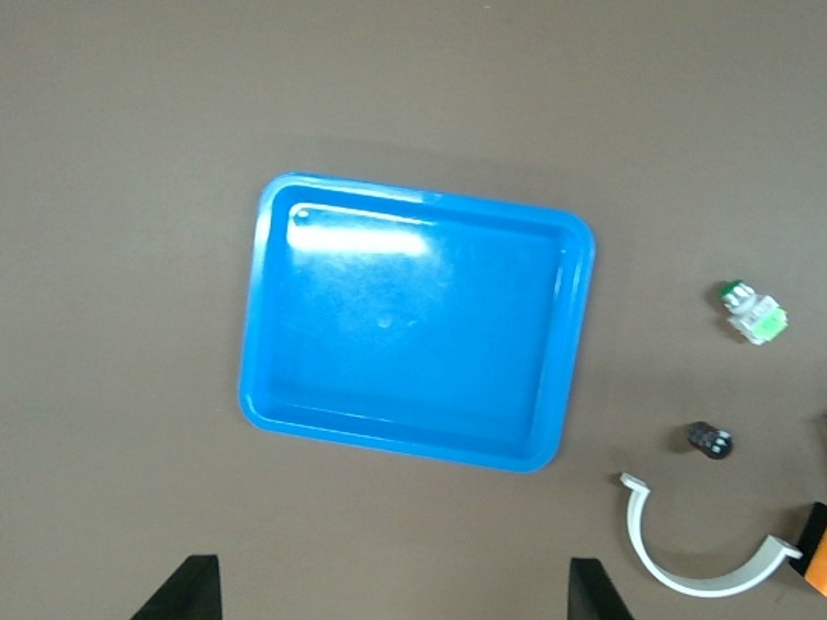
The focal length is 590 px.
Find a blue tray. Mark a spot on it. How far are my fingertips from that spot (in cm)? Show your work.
Where the fingertips would meet: pixel (394, 592), depth ≈ 16.4 cm
Blue tray: pixel (411, 330), depth ≈ 62.0 cm
Ahead = object depth - fingertip depth = 62.0 - 16.4 = 45.6 cm
Right of the fingertips ≈ -1.0 cm
Down from the fingertips ≈ -10.2 cm
Straight-line distance = √(ahead² + right² + down²) = √(45.6² + (-1.0)² + (-10.2)²) = 46.7 cm
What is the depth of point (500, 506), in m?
0.640
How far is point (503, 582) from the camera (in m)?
0.651
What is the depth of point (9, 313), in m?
0.641
